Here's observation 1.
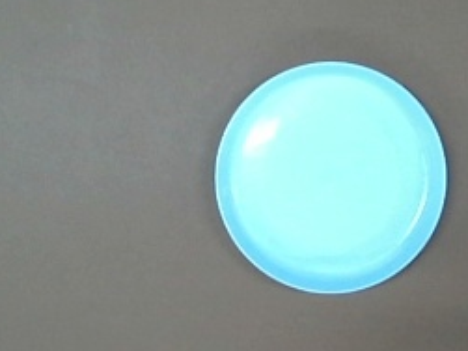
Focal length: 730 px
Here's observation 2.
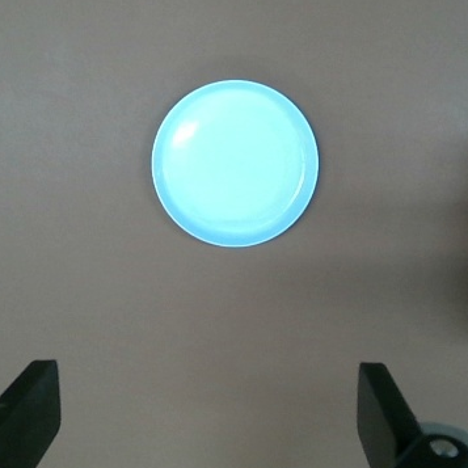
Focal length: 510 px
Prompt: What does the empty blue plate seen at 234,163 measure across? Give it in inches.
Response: Around 7.4in, I'd say.

